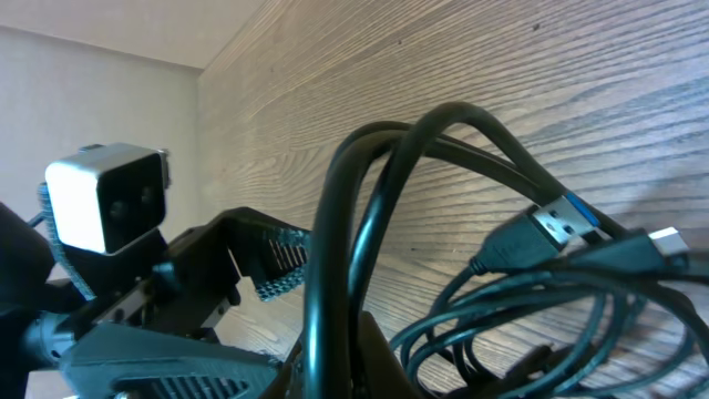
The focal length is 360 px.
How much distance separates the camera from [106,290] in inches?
6.85

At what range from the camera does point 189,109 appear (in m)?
0.925

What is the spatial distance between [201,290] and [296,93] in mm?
357

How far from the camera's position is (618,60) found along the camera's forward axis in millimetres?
199

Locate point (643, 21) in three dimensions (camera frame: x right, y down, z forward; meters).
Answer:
(0.155, -0.094, 0.190)

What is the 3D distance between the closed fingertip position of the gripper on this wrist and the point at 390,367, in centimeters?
3.2

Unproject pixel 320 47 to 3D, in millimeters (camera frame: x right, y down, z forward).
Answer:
(-38, -188, 448)

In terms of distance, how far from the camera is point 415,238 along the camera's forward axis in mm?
324

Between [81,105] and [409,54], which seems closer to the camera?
[409,54]

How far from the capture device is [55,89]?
2.476 ft

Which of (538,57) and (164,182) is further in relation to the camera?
(538,57)

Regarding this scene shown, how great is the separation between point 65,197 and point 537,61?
27.3 centimetres

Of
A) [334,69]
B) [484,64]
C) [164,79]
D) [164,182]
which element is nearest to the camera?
[164,182]

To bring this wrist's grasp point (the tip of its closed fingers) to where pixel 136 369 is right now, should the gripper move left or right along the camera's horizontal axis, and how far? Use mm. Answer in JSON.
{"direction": "left", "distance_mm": 77}

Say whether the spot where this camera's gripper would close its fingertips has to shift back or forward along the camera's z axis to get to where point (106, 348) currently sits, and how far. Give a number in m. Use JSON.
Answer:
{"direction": "forward", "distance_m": 0.037}

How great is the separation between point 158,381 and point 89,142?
85.8 centimetres

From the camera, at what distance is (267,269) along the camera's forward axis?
230mm

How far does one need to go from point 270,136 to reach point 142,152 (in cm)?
40.7

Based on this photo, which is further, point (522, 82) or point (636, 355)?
point (522, 82)

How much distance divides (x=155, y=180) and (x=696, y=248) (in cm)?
27.0

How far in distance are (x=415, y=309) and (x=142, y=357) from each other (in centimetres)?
24.2

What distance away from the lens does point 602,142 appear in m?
0.206

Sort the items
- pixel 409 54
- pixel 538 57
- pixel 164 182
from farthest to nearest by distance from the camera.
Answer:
pixel 409 54 → pixel 538 57 → pixel 164 182

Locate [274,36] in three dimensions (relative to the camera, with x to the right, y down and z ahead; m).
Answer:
(-0.121, -0.253, 0.560)

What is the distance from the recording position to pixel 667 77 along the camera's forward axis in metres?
0.182

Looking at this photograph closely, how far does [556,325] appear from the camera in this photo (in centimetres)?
22.8

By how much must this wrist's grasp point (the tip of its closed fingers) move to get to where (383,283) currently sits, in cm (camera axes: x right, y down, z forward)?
(3.3, 5.1, 26.4)
